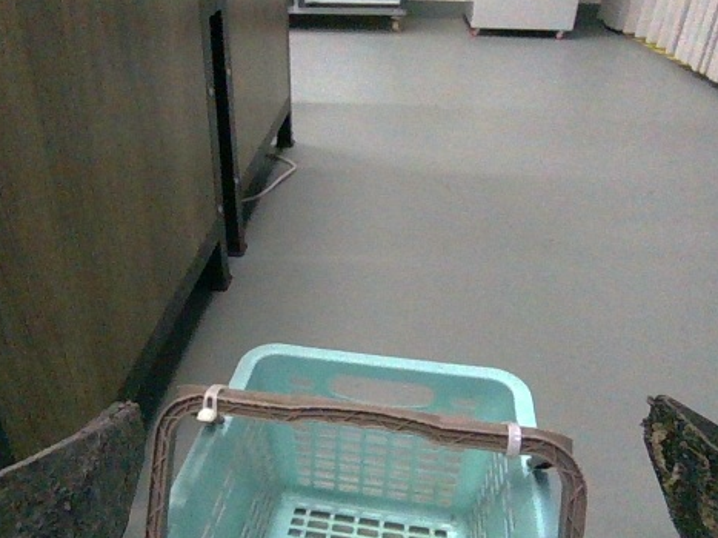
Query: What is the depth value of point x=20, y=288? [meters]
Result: 0.458 m
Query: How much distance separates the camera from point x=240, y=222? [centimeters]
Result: 117.0 cm
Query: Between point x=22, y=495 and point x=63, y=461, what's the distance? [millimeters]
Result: 7 mm
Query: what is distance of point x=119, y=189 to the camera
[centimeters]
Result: 64.5 cm
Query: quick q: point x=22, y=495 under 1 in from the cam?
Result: no
